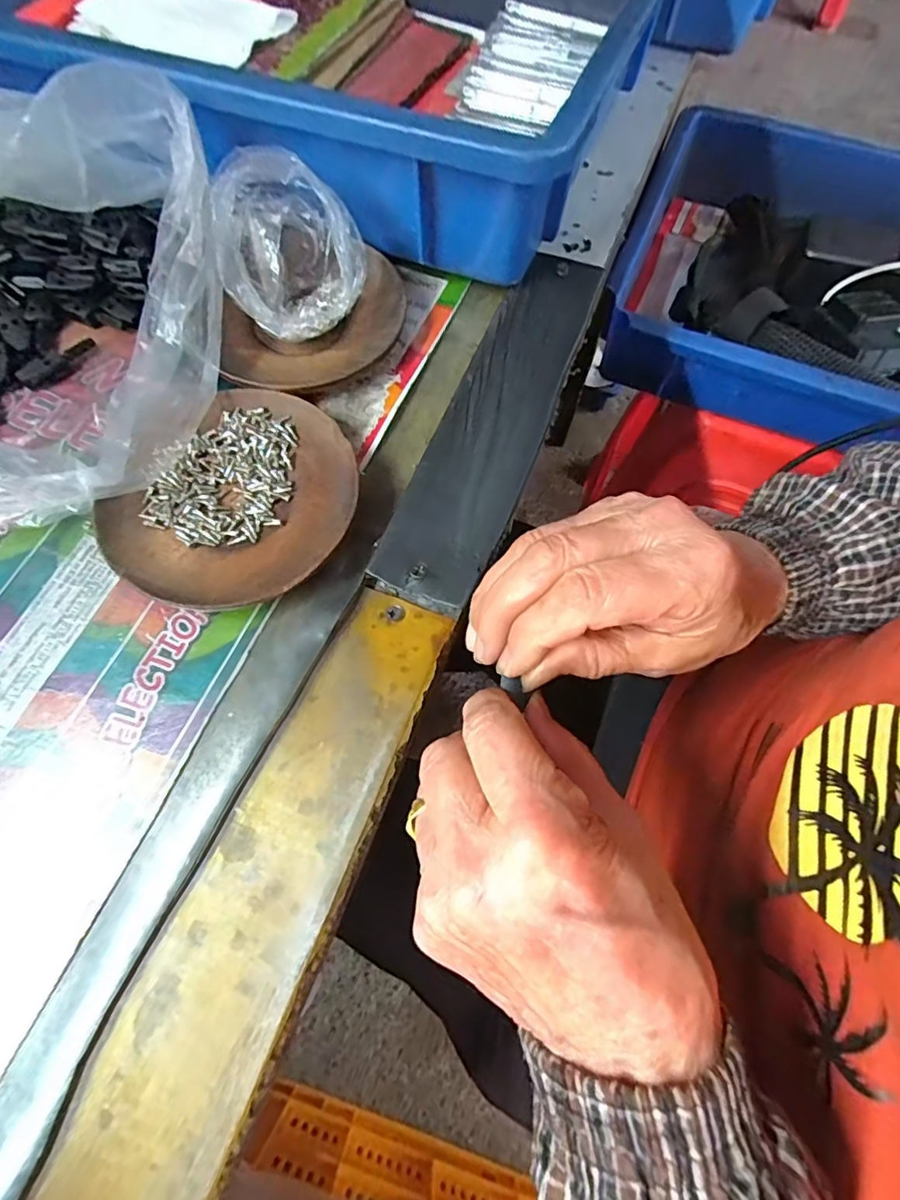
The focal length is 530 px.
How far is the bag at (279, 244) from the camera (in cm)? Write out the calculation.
Endpoints: (283, 148), (283, 341)
Actual size ≈ 9.9 cm
Size in pixels = 341 - 148 = 193 px
Depth = focal length × actual size / size in pixels = 530 × 9.9 / 193 = 27.2 cm
